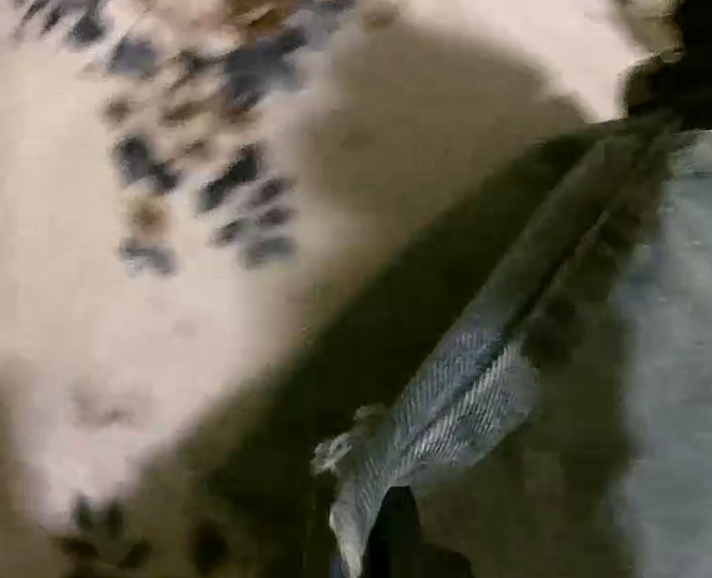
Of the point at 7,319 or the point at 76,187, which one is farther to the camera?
the point at 76,187

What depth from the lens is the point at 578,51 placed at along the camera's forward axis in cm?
33.0

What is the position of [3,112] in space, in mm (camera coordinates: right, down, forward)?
(-174, -93, 236)

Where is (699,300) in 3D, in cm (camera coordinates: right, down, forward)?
(16.3, 0.2, 23.6)

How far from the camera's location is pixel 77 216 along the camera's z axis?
8.93 inches

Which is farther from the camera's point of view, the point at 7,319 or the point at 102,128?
the point at 102,128

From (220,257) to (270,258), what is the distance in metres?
0.02

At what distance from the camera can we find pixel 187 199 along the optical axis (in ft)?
0.78

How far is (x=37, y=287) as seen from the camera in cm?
21.4

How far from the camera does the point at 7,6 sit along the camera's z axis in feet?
0.84

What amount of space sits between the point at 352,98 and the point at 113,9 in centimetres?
14.3

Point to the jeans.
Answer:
(439, 412)

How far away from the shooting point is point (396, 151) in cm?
26.9

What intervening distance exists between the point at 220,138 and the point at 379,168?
0.07 meters

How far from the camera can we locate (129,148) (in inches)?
9.47

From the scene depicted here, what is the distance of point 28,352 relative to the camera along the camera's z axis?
0.20 metres

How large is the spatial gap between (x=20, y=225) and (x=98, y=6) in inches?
5.37
